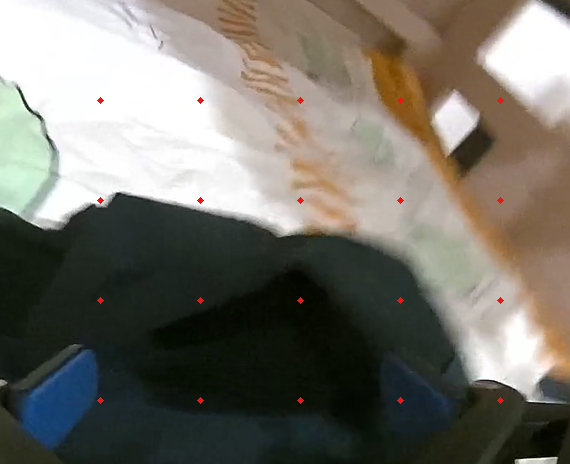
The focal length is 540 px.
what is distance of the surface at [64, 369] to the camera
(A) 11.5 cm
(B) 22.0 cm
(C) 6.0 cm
A
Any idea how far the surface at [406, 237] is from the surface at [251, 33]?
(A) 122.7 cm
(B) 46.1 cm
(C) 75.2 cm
B
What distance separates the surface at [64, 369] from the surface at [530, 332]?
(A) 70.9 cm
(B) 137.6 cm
A
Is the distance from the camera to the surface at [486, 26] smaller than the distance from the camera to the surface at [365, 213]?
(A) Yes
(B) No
B
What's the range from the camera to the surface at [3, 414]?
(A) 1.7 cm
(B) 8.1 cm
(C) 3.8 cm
B
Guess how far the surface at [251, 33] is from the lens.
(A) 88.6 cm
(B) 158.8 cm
A
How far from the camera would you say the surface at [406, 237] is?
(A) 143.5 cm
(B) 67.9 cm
B
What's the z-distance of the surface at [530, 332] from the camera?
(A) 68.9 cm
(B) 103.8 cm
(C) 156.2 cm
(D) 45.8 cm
A
